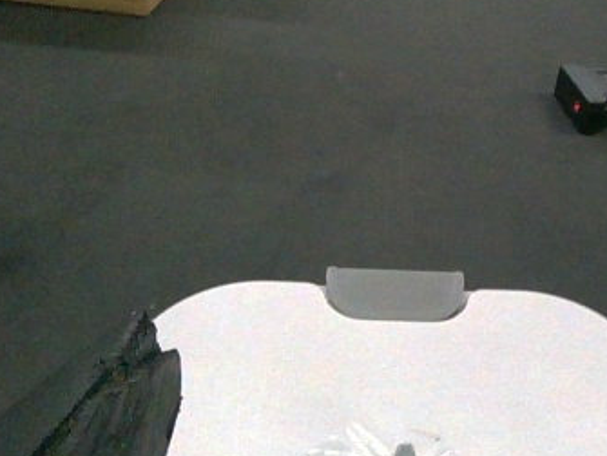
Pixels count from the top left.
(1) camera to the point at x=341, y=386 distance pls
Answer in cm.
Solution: 29.5 cm
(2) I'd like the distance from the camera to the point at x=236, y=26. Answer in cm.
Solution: 101.8 cm
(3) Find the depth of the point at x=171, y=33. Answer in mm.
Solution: 986 mm
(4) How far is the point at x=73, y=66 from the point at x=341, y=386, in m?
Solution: 0.707 m
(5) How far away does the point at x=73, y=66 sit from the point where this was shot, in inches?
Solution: 35.1 in
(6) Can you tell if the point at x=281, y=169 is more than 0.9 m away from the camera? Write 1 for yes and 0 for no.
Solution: 0
